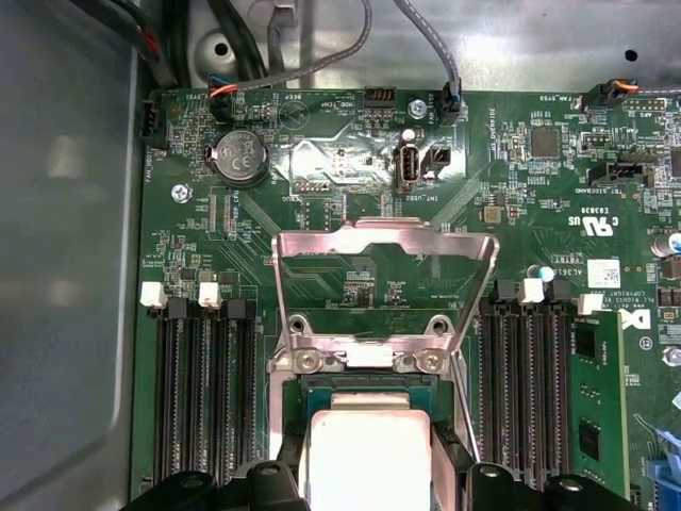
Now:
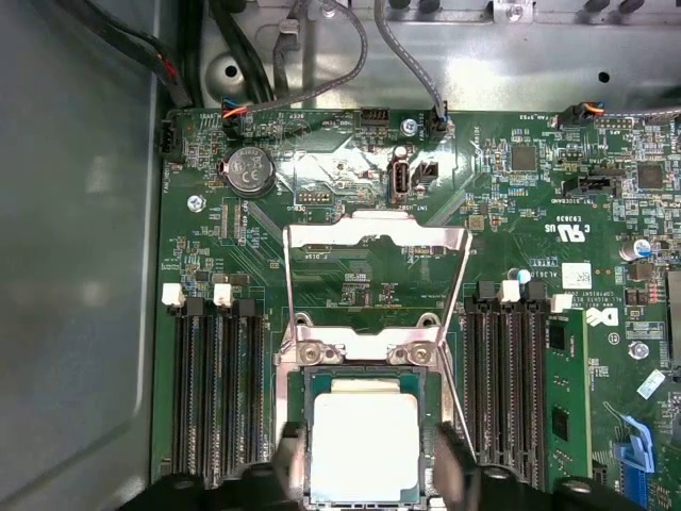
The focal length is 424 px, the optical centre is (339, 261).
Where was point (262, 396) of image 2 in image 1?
[254, 408]
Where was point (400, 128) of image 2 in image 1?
[408, 110]
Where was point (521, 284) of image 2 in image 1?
[544, 283]
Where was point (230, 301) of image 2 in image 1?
[217, 302]
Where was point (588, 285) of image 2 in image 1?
[617, 284]
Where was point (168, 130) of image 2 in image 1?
[150, 111]
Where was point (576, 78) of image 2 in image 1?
[600, 56]
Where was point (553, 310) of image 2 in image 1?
[581, 312]
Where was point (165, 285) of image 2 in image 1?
[144, 284]
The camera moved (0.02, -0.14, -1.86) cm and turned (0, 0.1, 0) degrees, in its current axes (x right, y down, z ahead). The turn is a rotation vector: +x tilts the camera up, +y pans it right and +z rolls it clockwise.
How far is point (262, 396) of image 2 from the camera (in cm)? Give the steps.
In image 1: (254, 408)
Lens distortion: small
With the camera's turn undone = (254, 408) rotated by (0, -0.1, 0) degrees = (253, 408)
Disparity in y = 408 - 396 = 12 px
Pixels from centre = 408 - 261 = 147 px
Depth = (focal length * move down - pixels from centre * move ahead) / disparity = (424 * (-0.14) - 147 * (-1.86)) / 12 = (-59.36 - (-273.42)) / 12 = 214.06 / 12 = 17.8 cm
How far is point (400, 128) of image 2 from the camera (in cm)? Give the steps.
In image 1: (408, 110)
Lens distortion: small
With the camera's turn undone = (408, 110) rotated by (0, -0.1, 0) degrees = (407, 110)
Disparity in y = 110 - 128 = -18 px
Pixels from centre = 110 - 261 = -151 px
Depth = (focal length * move down - pixels from centre * move ahead) / disparity = (424 * (-0.14) - (-151) * (-1.86)) / (-18) = (-59.36 - 280.86) / (-18) = -340.22 / (-18) = 18.9 cm
